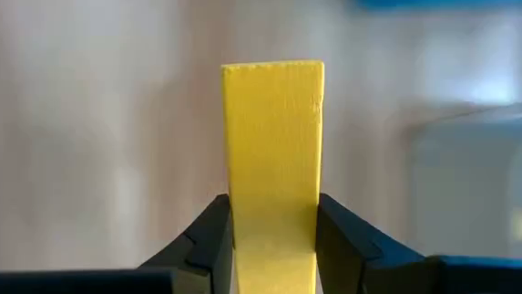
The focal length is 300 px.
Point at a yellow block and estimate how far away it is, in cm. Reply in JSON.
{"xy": [273, 90], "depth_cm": 8.3}
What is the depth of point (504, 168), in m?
0.238
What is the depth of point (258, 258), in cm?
10.0
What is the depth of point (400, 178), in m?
0.214
